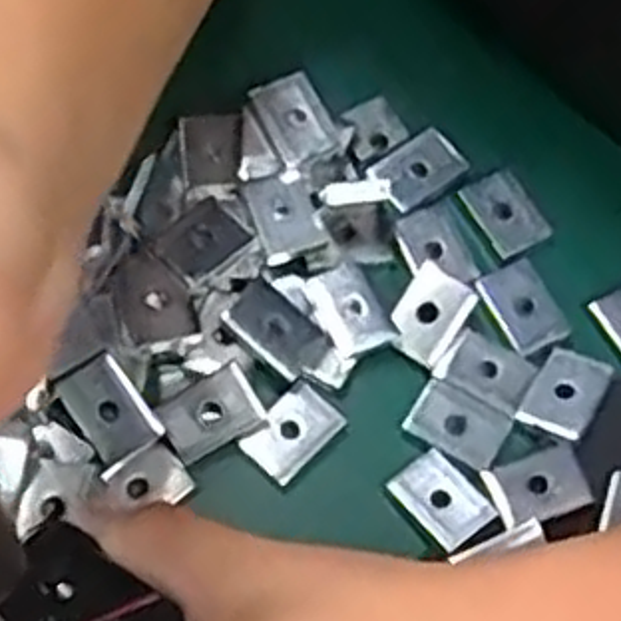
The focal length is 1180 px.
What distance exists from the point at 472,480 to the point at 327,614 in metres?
0.10

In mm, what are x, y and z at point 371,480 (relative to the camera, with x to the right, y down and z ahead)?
(18, 50, 344)

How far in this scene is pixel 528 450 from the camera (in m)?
0.35

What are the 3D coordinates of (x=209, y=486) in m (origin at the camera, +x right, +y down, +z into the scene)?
(-0.029, 0.051, 0.337)

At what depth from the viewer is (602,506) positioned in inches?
13.19

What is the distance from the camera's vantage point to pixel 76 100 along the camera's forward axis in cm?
24.7

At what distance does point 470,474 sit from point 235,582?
0.10m

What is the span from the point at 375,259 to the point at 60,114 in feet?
0.50

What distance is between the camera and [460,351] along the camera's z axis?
35.7cm

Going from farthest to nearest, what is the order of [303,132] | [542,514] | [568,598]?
[303,132] → [542,514] → [568,598]

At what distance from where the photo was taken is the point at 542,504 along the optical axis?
1.096 feet

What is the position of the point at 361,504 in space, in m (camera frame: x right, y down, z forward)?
(0.015, 0.057, 0.341)

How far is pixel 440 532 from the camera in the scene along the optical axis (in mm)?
330

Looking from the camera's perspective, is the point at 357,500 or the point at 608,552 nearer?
the point at 608,552

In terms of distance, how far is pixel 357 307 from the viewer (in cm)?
35.9

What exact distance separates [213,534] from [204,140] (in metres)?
0.14

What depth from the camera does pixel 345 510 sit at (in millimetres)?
339

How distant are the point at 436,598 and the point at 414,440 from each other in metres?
0.10

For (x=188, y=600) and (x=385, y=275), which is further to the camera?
(x=385, y=275)

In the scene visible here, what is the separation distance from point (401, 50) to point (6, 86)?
21.9 cm

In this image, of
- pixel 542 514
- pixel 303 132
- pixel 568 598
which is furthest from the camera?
pixel 303 132

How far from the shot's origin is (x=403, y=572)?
260 mm

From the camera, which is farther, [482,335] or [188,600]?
[482,335]
